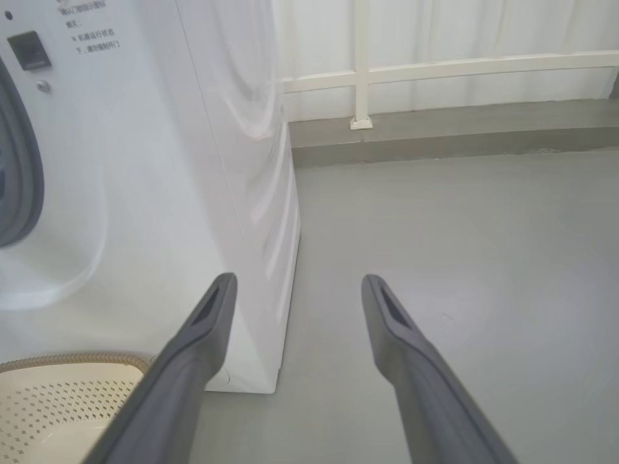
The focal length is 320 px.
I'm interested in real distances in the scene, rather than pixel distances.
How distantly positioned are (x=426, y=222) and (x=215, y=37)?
0.65 m

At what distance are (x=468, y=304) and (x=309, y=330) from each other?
29.0 centimetres

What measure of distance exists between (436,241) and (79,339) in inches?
27.40

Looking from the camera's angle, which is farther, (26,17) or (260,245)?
(260,245)

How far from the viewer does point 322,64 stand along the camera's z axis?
3.619ft

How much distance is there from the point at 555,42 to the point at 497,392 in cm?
110.2

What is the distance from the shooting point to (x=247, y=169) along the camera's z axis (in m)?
0.37

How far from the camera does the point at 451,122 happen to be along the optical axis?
1.10 metres

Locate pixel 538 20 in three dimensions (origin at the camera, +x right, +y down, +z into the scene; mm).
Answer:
(678, -626, 997)

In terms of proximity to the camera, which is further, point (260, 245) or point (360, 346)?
point (360, 346)

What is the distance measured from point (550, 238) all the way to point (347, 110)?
767 mm

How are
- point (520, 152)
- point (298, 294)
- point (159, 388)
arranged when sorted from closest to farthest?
point (159, 388) < point (298, 294) < point (520, 152)

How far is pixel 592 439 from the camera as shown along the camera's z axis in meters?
0.38

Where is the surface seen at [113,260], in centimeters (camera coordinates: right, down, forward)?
(-19.3, 2.8, 29.4)

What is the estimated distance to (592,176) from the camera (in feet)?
2.91

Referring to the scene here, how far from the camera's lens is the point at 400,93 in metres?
1.18

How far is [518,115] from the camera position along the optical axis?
1091mm

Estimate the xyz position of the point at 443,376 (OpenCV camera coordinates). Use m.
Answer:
(0.030, 0.033, 0.071)

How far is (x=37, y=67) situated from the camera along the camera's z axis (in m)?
0.21

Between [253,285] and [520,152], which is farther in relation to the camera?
[520,152]

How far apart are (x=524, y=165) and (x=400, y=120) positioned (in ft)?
1.34

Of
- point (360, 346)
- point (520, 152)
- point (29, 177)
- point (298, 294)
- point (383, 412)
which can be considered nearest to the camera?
point (29, 177)

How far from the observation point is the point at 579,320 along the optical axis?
1.740ft
